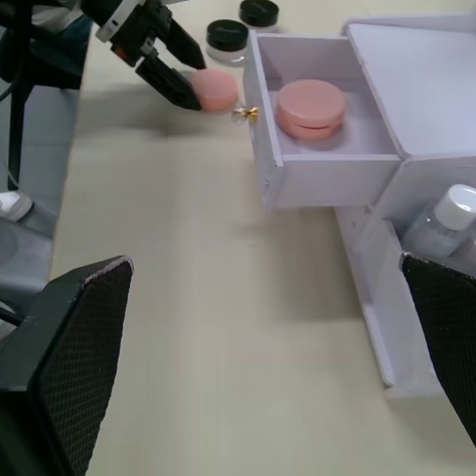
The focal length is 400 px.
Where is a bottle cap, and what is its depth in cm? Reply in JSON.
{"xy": [258, 12], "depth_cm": 50.3}
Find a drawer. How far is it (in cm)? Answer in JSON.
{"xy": [345, 169], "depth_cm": 24.4}
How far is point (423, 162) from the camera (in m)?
0.235
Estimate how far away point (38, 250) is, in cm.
48.9
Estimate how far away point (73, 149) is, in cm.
41.1
